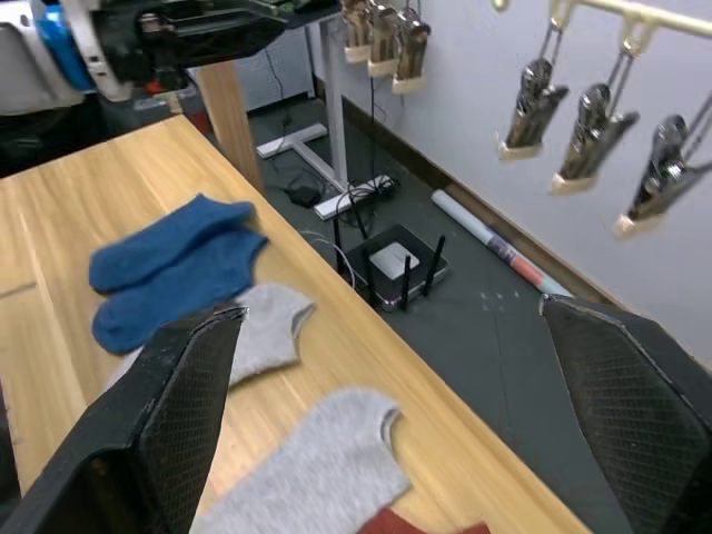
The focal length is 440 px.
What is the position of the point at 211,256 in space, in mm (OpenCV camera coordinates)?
(-152, -9, 452)

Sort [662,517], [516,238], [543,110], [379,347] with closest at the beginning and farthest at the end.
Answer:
[662,517] < [543,110] < [379,347] < [516,238]

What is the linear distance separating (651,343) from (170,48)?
290 millimetres

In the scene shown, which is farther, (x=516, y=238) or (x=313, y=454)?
(x=516, y=238)

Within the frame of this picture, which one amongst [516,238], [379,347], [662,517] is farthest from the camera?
[516,238]

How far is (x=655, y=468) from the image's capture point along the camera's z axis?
2.63 inches

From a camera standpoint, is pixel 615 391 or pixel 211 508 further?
pixel 211 508

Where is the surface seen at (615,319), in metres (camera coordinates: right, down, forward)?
(0.048, 0.010, 0.079)

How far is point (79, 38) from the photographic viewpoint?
0.245 m

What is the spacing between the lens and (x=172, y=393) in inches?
2.64

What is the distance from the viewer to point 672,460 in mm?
63

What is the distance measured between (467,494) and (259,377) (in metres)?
0.181

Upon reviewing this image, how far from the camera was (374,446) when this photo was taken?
1.022 feet

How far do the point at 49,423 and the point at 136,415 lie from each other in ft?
1.214

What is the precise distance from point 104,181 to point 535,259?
1093 millimetres

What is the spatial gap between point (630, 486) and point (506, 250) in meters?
1.252

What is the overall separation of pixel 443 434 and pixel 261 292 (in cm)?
20.9

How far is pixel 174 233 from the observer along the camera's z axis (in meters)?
0.476

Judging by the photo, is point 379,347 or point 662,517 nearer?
point 662,517

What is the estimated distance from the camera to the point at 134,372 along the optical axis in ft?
0.227

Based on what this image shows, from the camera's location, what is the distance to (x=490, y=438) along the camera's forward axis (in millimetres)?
316

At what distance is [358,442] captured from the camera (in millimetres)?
314

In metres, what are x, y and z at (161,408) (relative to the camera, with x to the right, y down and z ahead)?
(-0.029, 0.021, 0.064)
